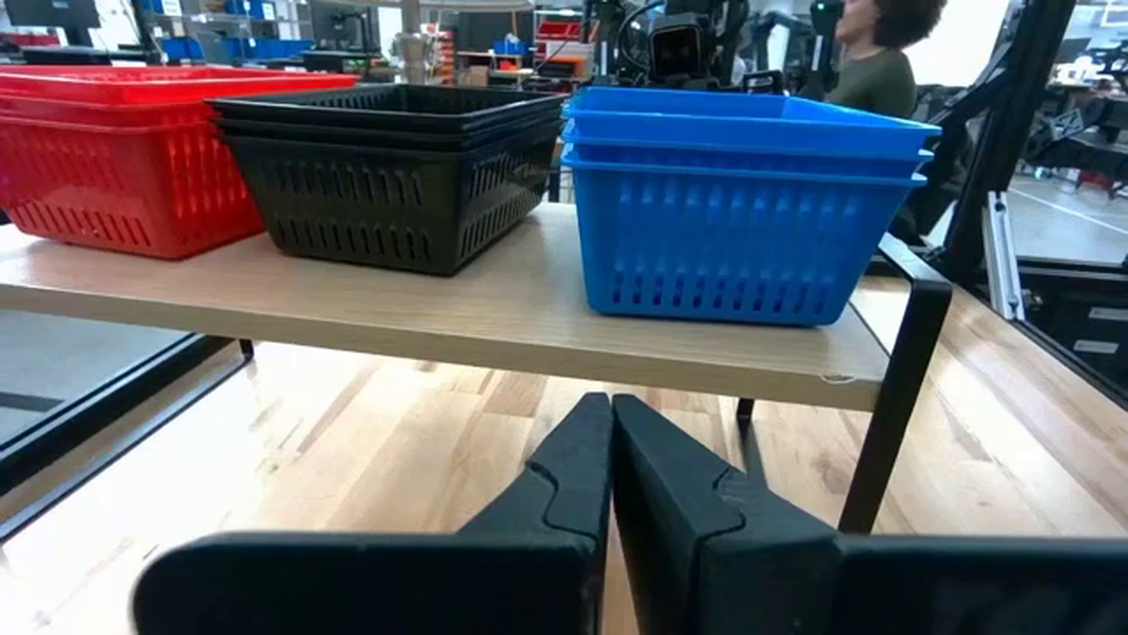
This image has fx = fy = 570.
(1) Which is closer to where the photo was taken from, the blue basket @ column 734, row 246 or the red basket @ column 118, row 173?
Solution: The blue basket.
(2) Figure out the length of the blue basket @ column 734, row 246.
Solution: 9.8 centimetres.
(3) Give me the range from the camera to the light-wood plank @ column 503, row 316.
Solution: 21.3 centimetres.
